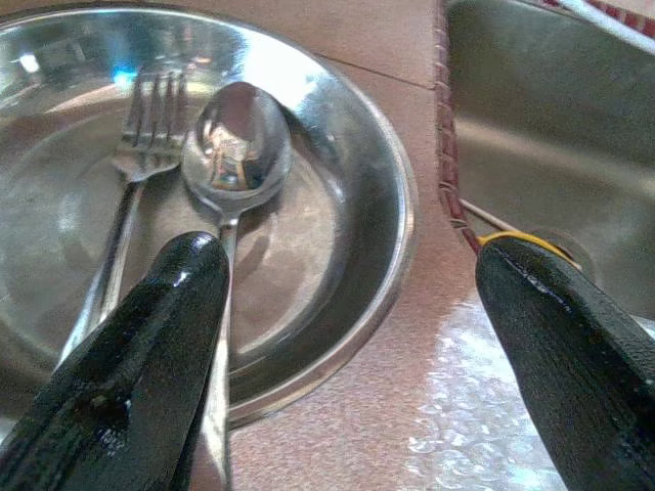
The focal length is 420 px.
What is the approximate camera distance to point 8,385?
11.8cm

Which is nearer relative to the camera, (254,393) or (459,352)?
(254,393)

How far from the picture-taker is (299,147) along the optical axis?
0.182 m

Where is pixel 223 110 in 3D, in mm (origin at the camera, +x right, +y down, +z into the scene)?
(-41, -52, 159)

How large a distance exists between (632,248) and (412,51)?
35.2cm

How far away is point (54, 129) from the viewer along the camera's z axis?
0.168 metres

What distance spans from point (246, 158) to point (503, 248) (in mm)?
100

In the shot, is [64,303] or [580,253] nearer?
[64,303]

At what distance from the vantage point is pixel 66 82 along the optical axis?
16.8 centimetres

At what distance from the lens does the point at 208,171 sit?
15.5 centimetres

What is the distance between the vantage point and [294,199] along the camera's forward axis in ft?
0.568

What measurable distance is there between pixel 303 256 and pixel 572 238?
0.381 m

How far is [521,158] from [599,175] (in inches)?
3.86

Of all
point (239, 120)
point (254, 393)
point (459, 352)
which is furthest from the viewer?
point (239, 120)

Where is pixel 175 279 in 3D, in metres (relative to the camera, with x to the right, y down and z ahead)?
(-0.031, 0.007, 0.083)

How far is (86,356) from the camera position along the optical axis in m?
0.065

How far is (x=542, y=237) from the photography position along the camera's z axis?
42.6 centimetres
